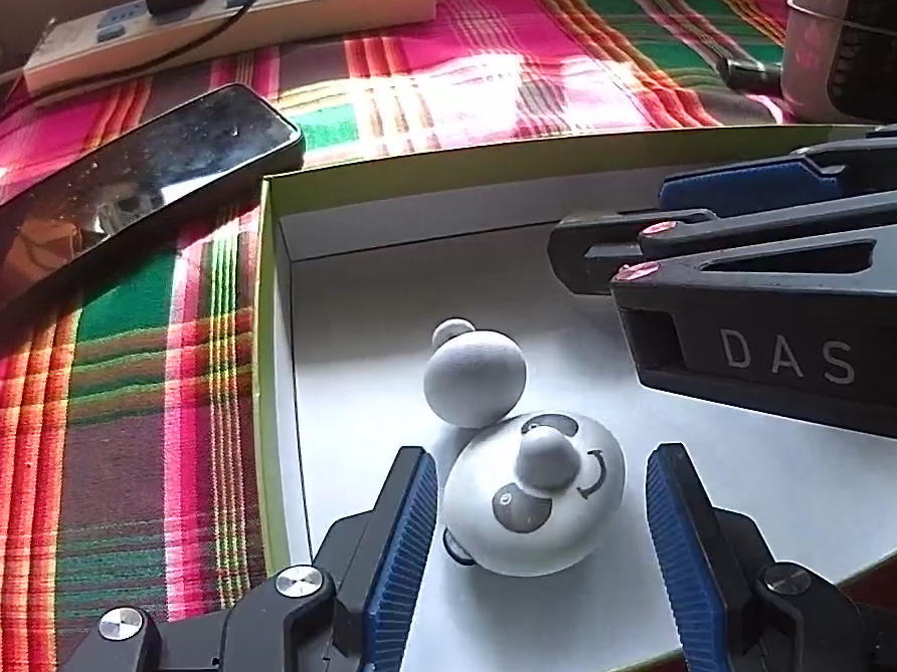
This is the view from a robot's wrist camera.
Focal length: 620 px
(1) Which way would a fan aimed from the black phone at (49, 240) at the white ball at (475, 381) push the air, left or right as seen by the camera?
Solution: right
(2) Which side of centre would the black phone at (49, 240) appear on in a copy of this photo wrongly mirrored left-to-right twice, right or left?
Solution: left
